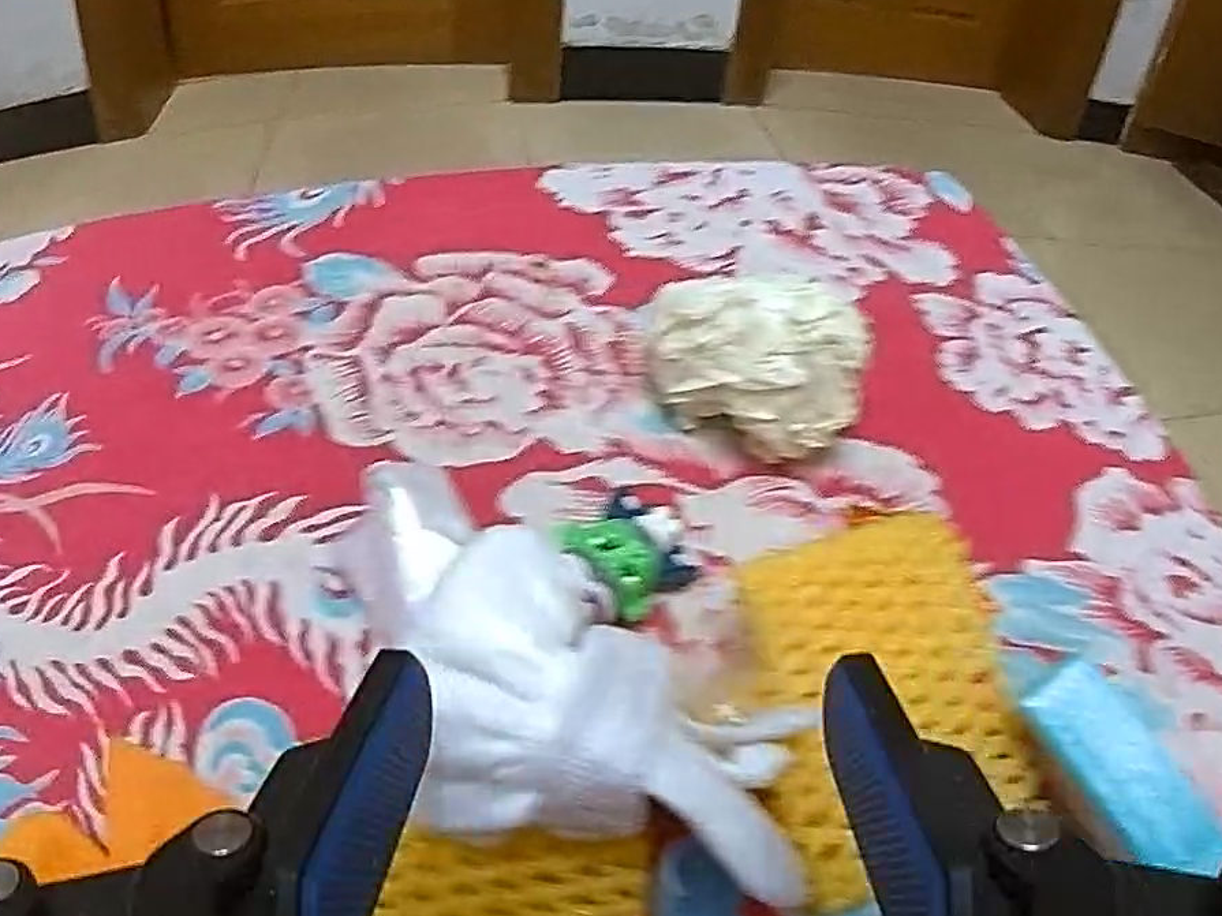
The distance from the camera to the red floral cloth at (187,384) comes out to 25.4cm.
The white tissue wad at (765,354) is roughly 6.5cm across.
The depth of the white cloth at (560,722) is 12.9cm.
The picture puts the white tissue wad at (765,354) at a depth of 23.1cm.
